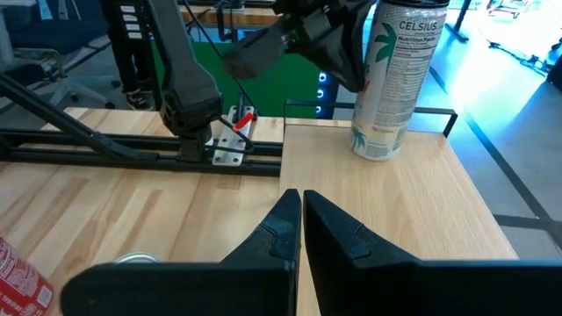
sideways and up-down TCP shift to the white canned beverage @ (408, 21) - 8.8 centimetres to the right / 7.5 centimetres up.
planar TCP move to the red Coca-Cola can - 27.3 centimetres to the left / 17.9 centimetres down.
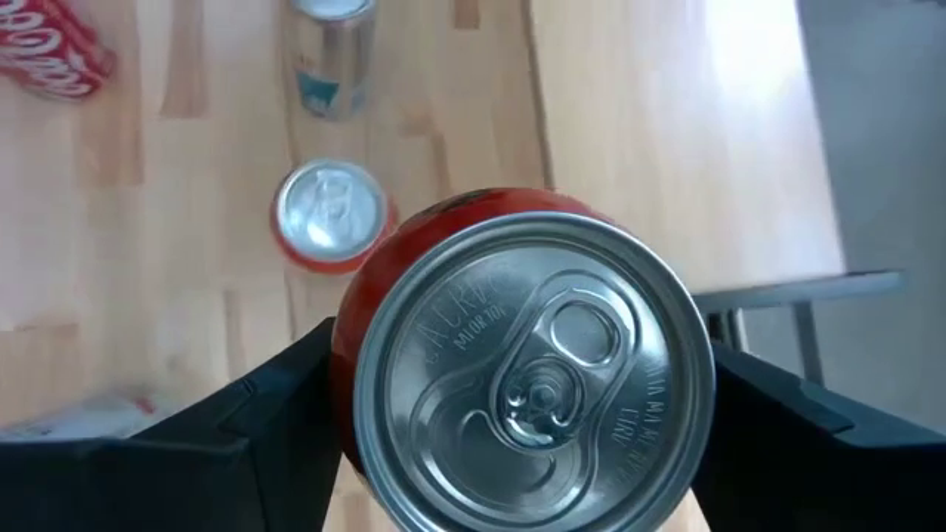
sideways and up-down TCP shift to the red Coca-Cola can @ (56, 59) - 25.9 centimetres to the left / 6.8 centimetres up.
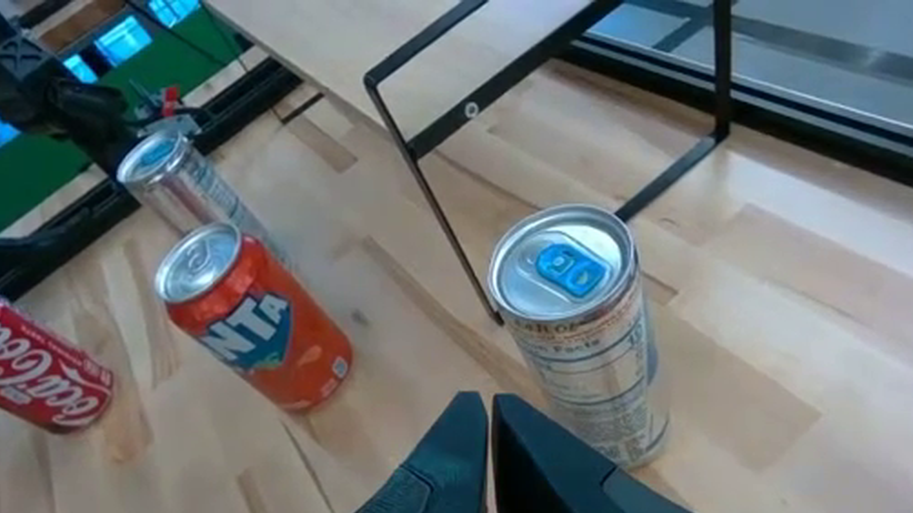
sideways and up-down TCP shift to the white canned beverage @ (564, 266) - 3.1 centimetres to the right / 0.2 centimetres up.
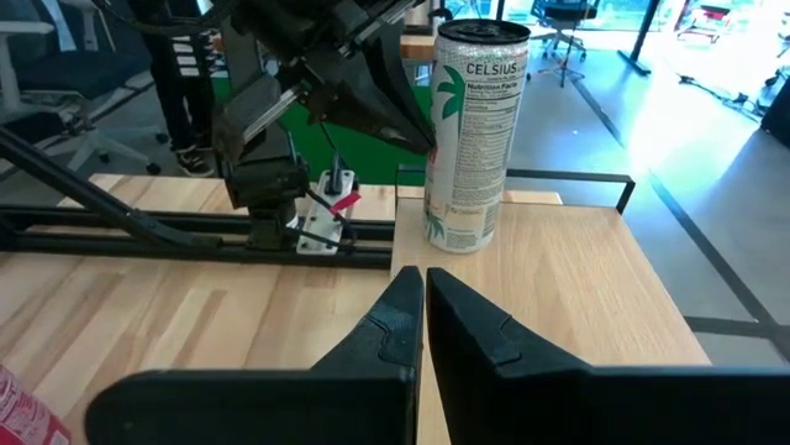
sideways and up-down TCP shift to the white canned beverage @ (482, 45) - 3.9 centimetres to the right / 6.8 centimetres up.
